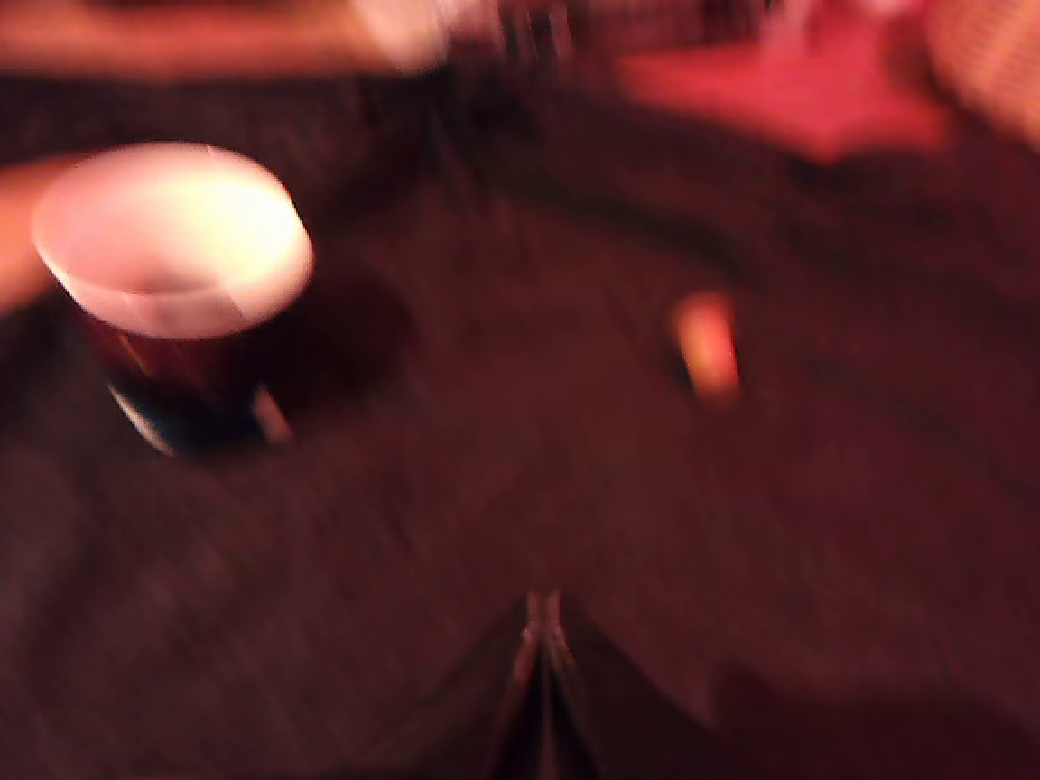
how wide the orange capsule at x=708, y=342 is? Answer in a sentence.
The physical width of the orange capsule at x=708, y=342 comes out to 28 mm.

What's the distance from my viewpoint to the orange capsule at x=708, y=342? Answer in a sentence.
Relative to the camera, the orange capsule at x=708, y=342 sits at a depth of 368 mm.

